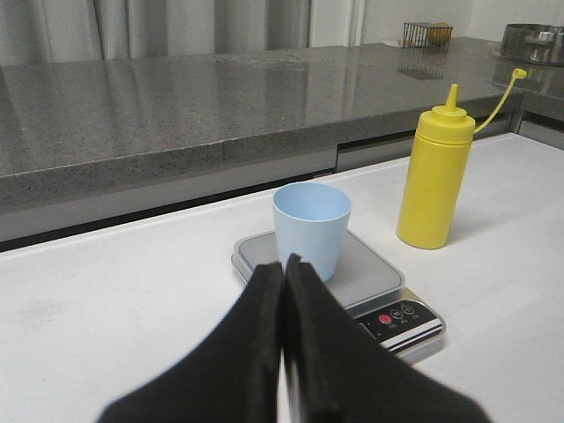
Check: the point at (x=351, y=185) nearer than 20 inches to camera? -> No.
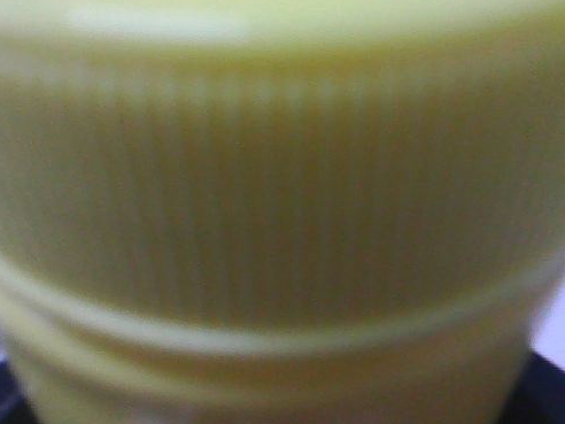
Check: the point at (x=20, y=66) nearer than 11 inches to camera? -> Yes.
